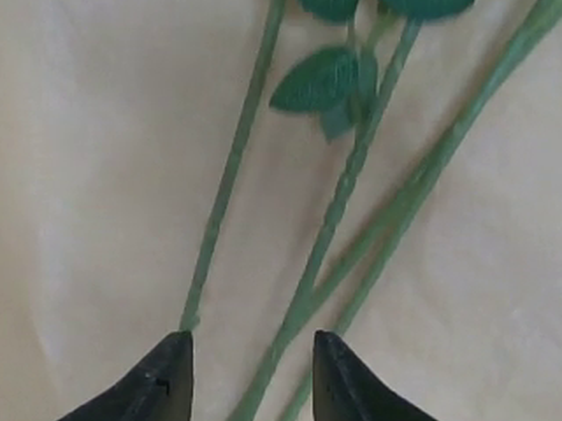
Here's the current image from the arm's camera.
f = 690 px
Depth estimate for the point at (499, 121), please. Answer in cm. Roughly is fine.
It's 24 cm away.
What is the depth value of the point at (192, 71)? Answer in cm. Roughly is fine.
Roughly 25 cm from the viewpoint.
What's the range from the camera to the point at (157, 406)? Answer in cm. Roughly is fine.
About 10 cm.
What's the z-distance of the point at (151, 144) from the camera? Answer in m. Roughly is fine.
Estimated at 0.25 m.
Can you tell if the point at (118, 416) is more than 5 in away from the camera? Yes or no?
no
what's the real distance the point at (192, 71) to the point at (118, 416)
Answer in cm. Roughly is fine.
approx 17 cm
